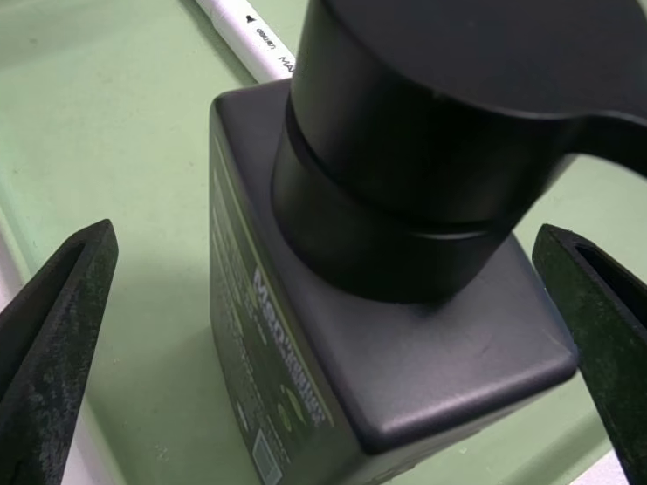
[request] Need depth of the dark bottle @ (349, 357) from the camera. In centimeters, please.
[reply] 6.8
[request] The surface at (342, 268) further away than the surface at (139, 81)? Write 1 for yes and 0 for no.
[reply] 0
[request] Length of the straight line joining the surface at (139, 81) and the dark bottle @ (349, 357) (centimeters)?
[reply] 18.8
[request] Distance of the surface at (376, 286) from the lens (centimeters)?
[reply] 6.9
[request] depth from camera for the surface at (77, 101)
In centimeters, please.
[reply] 21.0
[request] Which of these is closer to the viewer: the surface at (101, 148) or the surface at (464, 395)?
[reply] surface at (464, 395)
[request] The surface at (111, 172) is how far from the camera (centimeters)?
[reply] 19.6
[request] Please compute the straight-line distance between the surface at (101, 148) and the surface at (464, 395). In centimeters, please.
[reply] 17.3
